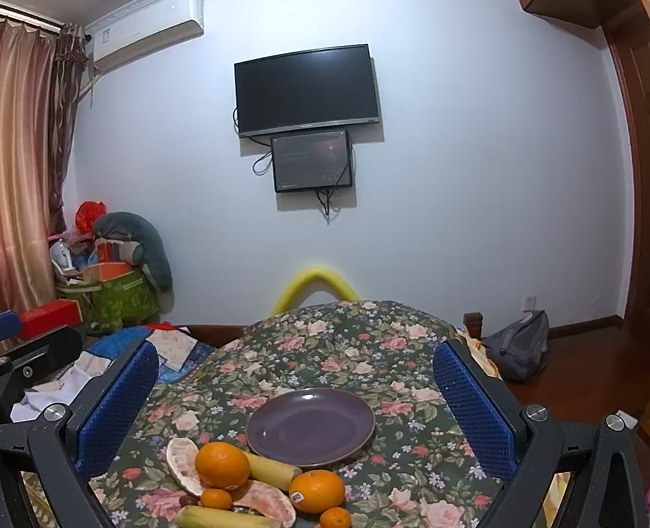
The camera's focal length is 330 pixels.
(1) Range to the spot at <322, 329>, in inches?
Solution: 32.7 in.
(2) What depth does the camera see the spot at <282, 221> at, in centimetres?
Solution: 171.0 cm.
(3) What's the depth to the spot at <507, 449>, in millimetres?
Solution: 67 mm.
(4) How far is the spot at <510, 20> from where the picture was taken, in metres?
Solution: 1.305 m.
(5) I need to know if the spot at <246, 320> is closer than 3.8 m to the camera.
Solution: Yes.
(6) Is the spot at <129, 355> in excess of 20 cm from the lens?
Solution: No.
